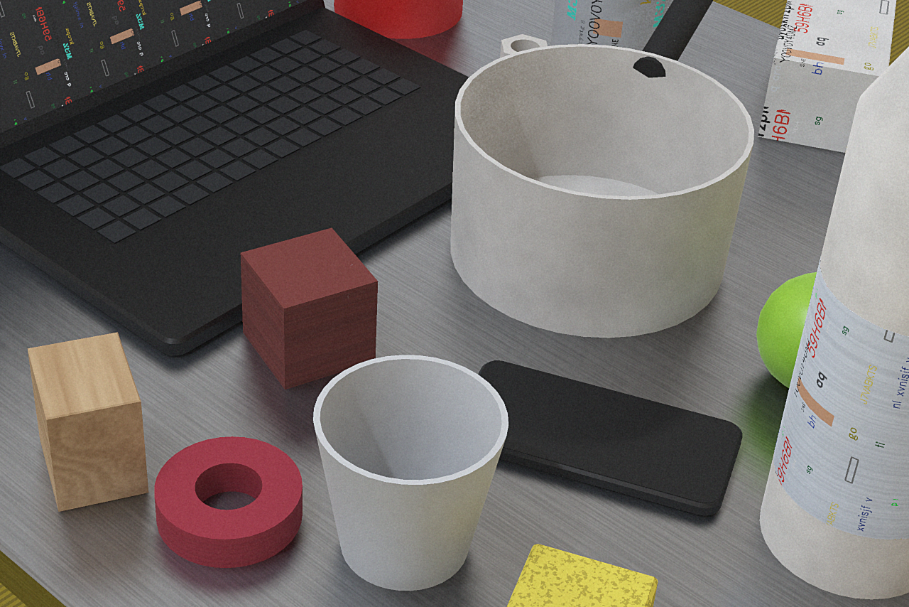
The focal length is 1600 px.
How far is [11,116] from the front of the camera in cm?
100.2

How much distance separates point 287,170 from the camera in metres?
0.999

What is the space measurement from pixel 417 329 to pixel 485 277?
0.165ft

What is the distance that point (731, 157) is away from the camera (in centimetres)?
94.2

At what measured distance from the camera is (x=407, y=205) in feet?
3.198

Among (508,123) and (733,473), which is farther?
(508,123)

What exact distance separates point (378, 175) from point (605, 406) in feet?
0.796

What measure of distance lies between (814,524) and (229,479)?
280mm

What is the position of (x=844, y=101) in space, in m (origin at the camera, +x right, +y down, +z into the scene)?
(0.256, -0.133, 1.053)

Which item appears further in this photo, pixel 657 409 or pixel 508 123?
pixel 508 123

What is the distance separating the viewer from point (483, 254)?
90.5 centimetres

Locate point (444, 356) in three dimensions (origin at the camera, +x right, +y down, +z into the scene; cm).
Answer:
(-0.6, 2.9, 88.1)

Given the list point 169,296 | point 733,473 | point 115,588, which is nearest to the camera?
point 115,588

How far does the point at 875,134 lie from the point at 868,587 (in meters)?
0.232

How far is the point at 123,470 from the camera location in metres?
0.769

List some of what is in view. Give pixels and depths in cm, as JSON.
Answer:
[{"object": "cup", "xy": [408, 441], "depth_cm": 77.2}, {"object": "block", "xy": [89, 421], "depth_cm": 74.4}]

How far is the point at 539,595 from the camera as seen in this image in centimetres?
70.7

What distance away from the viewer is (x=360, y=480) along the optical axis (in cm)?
69.1
